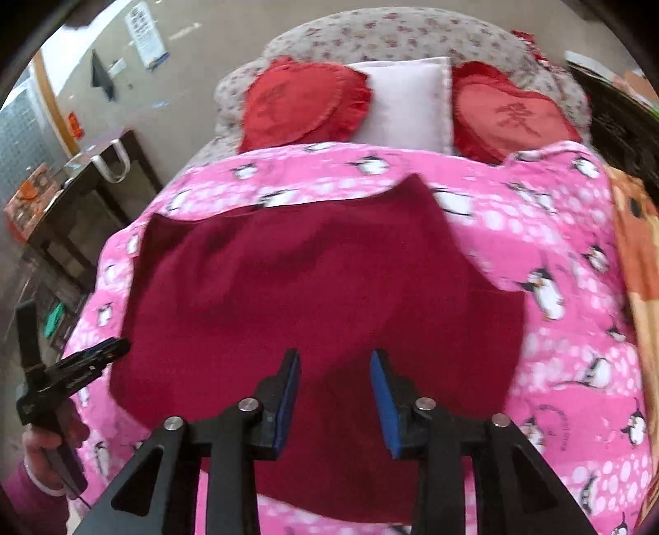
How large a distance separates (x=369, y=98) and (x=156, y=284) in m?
0.561

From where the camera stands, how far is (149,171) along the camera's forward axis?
1.315m

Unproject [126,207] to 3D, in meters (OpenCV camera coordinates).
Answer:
(-1.841, -0.761, 1.640)

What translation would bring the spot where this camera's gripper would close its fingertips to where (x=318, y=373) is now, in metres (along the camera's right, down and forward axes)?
(-0.010, 0.017, 0.034)

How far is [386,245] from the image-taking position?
0.192 meters

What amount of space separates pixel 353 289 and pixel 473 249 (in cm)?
10.7

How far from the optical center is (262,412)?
0.074m

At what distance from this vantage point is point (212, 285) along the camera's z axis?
0.735 ft

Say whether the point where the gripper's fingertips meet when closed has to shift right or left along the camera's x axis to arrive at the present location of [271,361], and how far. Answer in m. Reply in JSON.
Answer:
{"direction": "left", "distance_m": 0.046}

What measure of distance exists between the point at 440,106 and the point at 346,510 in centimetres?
75.9

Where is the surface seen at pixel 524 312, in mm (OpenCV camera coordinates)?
(153, 16, 158)

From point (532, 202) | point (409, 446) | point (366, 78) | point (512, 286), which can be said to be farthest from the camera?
point (366, 78)

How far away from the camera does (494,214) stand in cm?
18.8

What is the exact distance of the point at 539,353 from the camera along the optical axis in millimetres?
157

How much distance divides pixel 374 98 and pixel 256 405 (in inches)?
25.37

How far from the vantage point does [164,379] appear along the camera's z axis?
0.659 feet

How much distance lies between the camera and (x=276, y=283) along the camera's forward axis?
0.205 meters

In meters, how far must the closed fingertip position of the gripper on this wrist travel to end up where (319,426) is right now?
0.053

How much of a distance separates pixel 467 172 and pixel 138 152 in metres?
1.902

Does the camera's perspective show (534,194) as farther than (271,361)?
Yes

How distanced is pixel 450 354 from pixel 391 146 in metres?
0.529

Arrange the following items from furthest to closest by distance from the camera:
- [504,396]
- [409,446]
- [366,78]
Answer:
1. [366,78]
2. [504,396]
3. [409,446]

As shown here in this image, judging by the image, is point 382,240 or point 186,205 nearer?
point 382,240

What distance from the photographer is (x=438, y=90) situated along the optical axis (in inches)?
17.96

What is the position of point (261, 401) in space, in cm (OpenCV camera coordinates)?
(-2.4, 3.8, 8.0)

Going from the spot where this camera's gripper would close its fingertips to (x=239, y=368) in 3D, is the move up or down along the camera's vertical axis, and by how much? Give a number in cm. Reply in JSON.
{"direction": "down", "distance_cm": 2.4}

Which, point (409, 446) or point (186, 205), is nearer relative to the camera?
point (409, 446)
